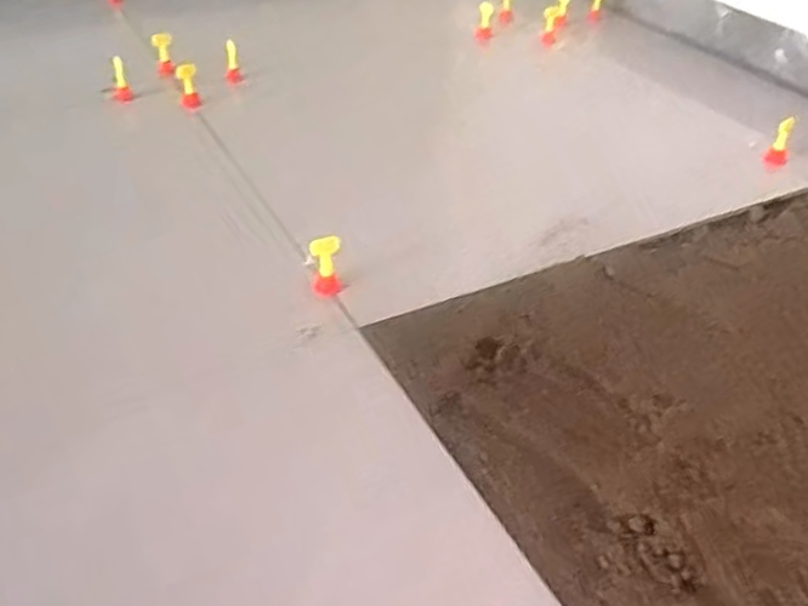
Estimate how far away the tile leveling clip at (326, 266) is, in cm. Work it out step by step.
Edges: (325, 236), (326, 296)
Real size ≈ 7.5 cm
Size in pixels = √((326 − 325)² + (296 − 236)²) = 60 px
Focal length ≈ 770 px
Depth = focal length × real size / size in pixels = 770 × 7.5 / 60 = 96.2 cm
